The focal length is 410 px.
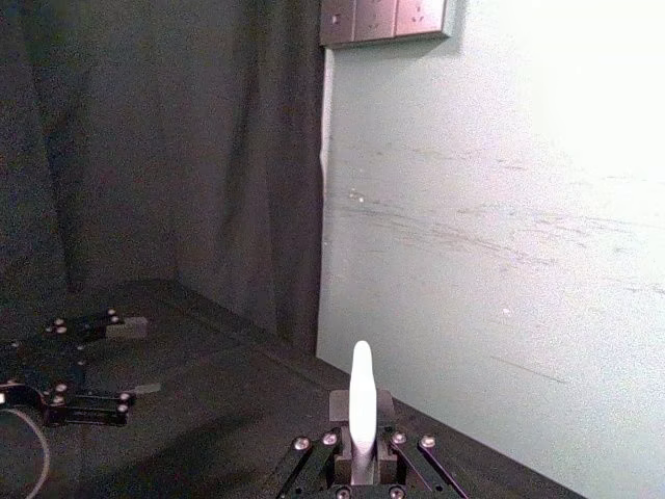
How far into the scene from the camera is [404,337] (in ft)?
2.761

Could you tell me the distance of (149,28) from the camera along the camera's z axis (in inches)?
27.17

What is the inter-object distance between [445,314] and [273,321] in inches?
15.70

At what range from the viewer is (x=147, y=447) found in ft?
1.296

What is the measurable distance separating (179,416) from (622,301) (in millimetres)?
615

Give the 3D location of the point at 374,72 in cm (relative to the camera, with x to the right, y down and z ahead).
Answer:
(8.3, -34.5, 78.9)

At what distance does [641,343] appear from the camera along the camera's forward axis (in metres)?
0.581

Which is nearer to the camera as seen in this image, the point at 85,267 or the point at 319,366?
the point at 319,366

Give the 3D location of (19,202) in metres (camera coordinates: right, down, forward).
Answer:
(-0.501, -0.077, 0.650)

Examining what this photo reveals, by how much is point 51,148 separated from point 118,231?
7.07 inches

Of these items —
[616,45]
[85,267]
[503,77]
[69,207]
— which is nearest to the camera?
[616,45]

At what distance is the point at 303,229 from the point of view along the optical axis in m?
0.895

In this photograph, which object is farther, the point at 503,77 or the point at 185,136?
the point at 185,136

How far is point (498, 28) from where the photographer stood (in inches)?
24.95

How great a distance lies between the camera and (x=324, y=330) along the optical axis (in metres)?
0.987

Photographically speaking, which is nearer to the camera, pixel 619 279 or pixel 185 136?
pixel 619 279

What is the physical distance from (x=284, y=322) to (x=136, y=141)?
19.27 inches

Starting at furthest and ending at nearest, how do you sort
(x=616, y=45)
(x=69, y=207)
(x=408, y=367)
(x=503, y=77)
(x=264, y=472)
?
1. (x=408, y=367)
2. (x=69, y=207)
3. (x=503, y=77)
4. (x=616, y=45)
5. (x=264, y=472)

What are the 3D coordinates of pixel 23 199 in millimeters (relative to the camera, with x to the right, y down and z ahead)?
(-497, -83, 653)

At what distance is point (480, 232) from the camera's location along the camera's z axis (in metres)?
0.706

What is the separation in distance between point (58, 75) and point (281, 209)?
44.9cm

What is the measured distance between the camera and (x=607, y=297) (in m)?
0.600

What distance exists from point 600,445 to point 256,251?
2.346 feet
